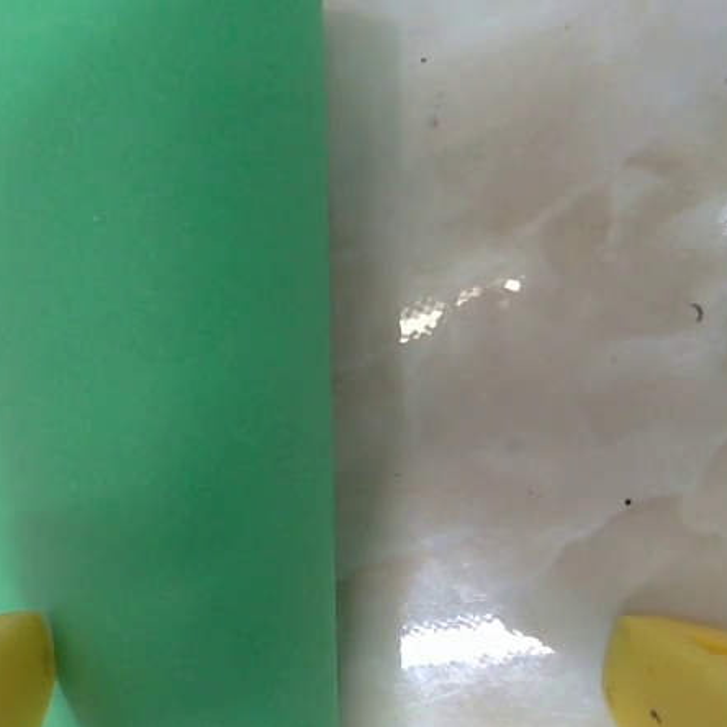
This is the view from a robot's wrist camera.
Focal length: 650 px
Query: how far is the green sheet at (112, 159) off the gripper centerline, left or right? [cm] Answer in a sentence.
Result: The horizontal offset in the image from the tool tip to the green sheet at (112, 159) is 2.5cm to the left.
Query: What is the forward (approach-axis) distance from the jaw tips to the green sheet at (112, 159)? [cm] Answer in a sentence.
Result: To be level with the green sheet at (112, 159), the gripper must still advance 0.7cm.
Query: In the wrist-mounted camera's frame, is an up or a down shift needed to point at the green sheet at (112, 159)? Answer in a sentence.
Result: In the camera picture, the vertical way to aim at the green sheet at (112, 159) is up.
